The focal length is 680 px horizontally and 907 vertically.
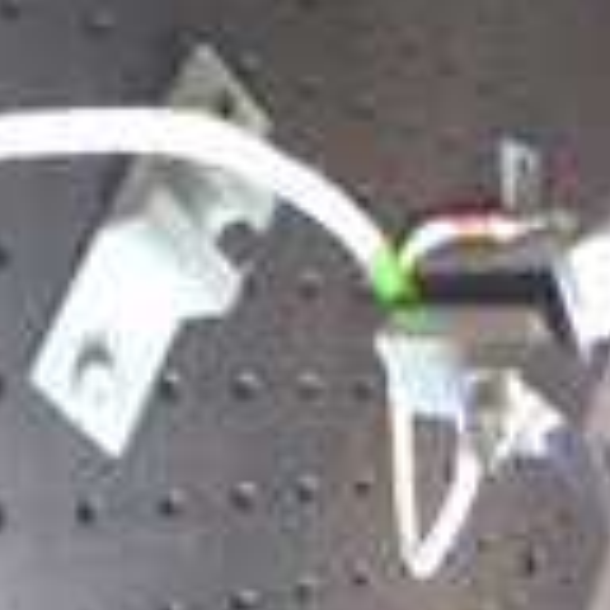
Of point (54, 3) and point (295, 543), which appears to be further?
point (295, 543)

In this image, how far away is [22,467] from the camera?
0.506 ft

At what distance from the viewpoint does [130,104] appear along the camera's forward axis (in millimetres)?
177

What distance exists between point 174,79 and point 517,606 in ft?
0.737

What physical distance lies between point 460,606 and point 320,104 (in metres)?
0.156

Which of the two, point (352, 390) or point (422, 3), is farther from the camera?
point (422, 3)

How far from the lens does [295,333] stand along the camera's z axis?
0.687 ft

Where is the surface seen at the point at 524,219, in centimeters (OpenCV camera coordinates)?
(9.4, -2.8, 28.0)

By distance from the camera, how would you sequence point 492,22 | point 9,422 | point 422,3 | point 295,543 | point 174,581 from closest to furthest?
point 9,422 < point 174,581 < point 295,543 < point 422,3 < point 492,22

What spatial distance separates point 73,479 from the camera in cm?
16.3

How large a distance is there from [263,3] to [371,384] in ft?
0.334

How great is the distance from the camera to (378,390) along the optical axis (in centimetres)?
23.1

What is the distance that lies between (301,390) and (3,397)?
0.100 m

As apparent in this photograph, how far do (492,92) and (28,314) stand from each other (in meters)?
0.209

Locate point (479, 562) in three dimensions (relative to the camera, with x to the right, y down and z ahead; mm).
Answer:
(73, 79, 266)

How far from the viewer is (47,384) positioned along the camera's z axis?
0.157 metres

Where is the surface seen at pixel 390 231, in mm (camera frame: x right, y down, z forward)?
(31, -20, 239)

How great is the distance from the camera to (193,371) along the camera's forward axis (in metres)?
0.186

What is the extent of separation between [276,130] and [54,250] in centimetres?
7.7

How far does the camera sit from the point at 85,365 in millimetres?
163

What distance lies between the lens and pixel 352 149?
9.00 inches

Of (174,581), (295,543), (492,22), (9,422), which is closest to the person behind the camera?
(9,422)

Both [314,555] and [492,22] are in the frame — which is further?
[492,22]
